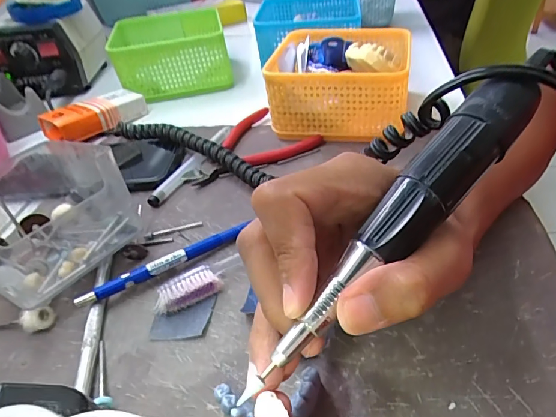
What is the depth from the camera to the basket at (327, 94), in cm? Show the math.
Edge pixels: (262, 76), (409, 76)
True size parallel to the image plane: about 14.9 cm
Size in pixels = 409 - 262 = 147 px
Focal length: about 410 px
Distance from the camera = focal length * true size / size in pixels = 410 * 14.9 / 147 = 41.6 cm
